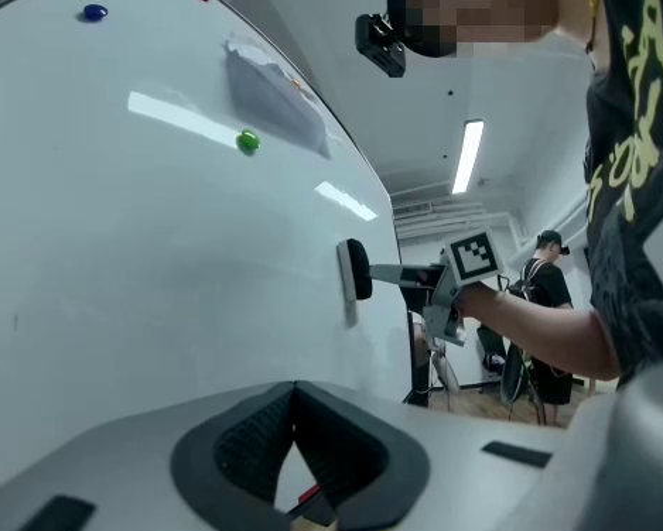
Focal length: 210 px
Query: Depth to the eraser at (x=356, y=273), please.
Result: 37.8 centimetres.
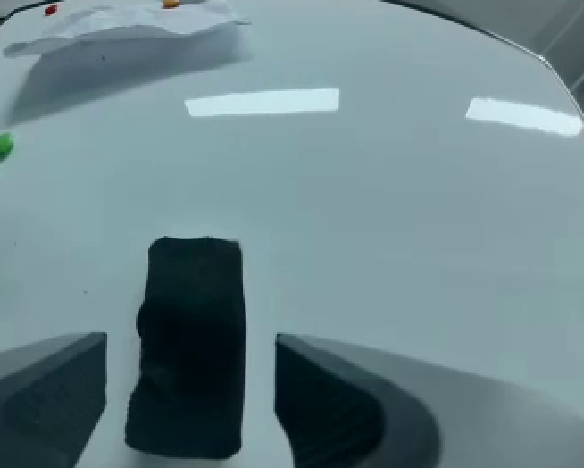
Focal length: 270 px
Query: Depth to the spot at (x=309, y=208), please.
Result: 20.7 centimetres.
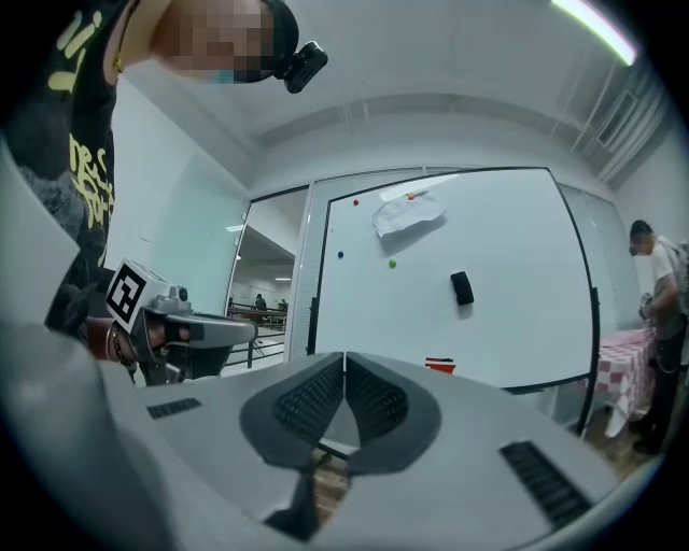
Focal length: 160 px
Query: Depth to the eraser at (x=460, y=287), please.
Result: 47.0 centimetres.
